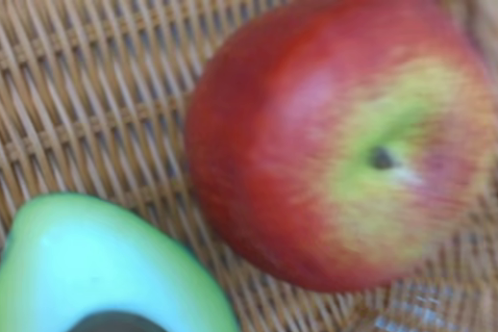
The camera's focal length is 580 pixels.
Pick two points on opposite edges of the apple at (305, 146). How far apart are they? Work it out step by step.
Actual size ~ 7.8 cm
Endpoints: (186, 146), (496, 146)
Apparent size = 496 - 186 = 310 px
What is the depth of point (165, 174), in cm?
20.0
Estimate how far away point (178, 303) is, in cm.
14.6
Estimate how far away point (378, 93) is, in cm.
12.5
